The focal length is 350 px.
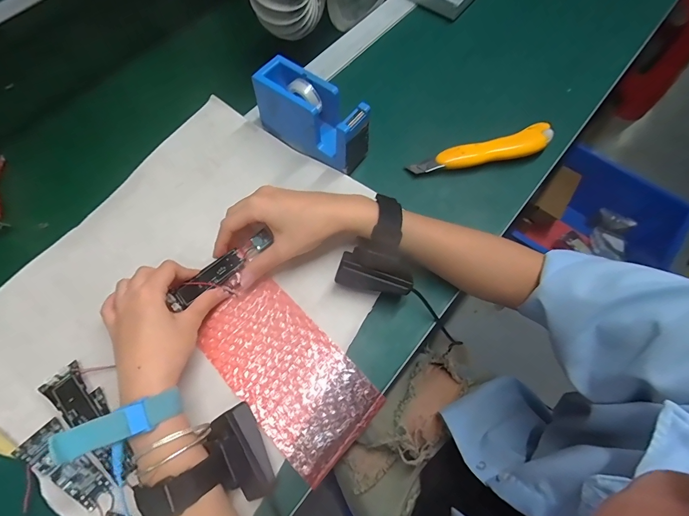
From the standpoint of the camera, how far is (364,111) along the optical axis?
0.359 meters

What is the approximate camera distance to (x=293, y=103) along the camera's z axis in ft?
1.206

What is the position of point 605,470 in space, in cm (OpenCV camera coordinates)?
(17.8, 14.5, 24.0)

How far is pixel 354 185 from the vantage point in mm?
402

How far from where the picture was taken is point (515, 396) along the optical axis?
0.463m

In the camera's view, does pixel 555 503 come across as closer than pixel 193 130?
Yes

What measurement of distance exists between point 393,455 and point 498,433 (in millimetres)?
151

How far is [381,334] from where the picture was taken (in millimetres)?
349

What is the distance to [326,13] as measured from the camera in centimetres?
45.9

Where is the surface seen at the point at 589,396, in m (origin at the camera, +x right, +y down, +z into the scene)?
(0.198, 0.112, 0.284)

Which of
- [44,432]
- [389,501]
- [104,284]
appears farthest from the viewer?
[389,501]

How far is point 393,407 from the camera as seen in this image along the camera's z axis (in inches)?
18.85

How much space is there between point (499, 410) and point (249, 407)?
0.320 meters

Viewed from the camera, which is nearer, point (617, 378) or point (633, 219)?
point (617, 378)

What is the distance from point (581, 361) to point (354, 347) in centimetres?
19.0

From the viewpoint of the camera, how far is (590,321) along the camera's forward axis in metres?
0.273

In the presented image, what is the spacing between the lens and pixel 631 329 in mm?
248

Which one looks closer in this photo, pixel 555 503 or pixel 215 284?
pixel 555 503

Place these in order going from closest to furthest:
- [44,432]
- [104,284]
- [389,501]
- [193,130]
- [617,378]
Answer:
[617,378], [44,432], [104,284], [193,130], [389,501]

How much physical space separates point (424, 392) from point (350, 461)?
0.485 feet

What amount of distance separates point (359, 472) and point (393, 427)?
3.66 inches

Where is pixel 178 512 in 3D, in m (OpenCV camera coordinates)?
(-0.116, 0.178, 0.246)

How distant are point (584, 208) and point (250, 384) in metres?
1.272
